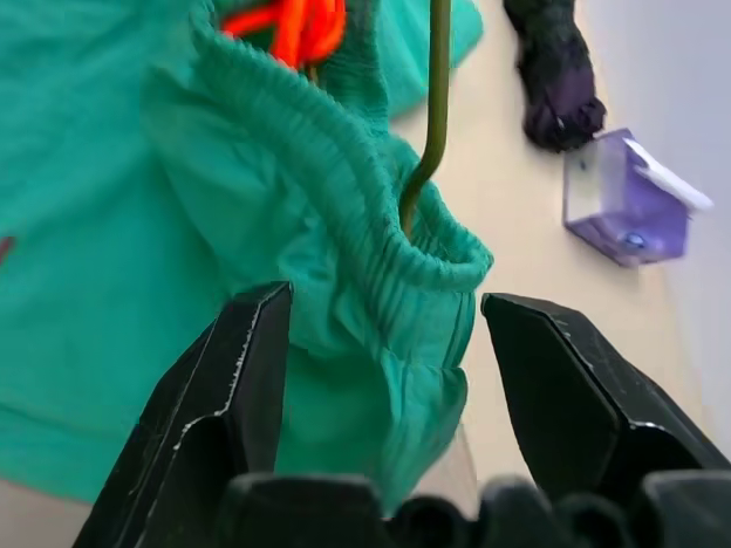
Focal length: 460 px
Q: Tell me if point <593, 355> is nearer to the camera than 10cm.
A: Yes.
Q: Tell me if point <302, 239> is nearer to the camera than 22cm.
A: Yes.
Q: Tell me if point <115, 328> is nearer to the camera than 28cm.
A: Yes.
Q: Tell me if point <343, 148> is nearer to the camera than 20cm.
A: Yes.
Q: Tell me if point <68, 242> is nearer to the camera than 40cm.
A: Yes.
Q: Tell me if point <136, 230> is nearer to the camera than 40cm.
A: Yes.
